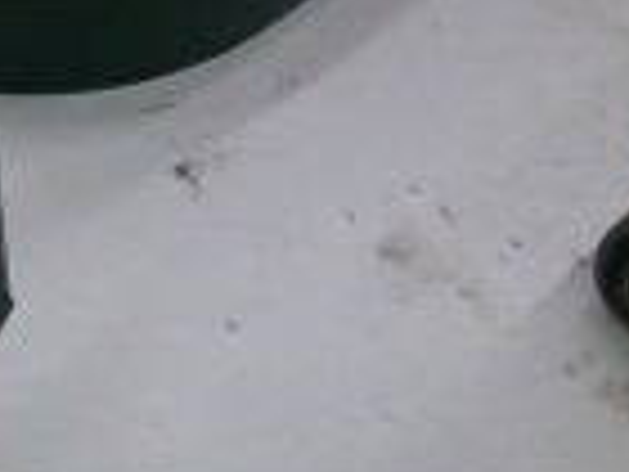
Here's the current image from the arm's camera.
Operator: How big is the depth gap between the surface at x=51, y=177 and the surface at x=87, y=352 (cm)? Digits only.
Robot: 3.0
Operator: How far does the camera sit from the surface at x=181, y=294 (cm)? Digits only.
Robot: 19.9
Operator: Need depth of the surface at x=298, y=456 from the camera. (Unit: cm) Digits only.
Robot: 17.7
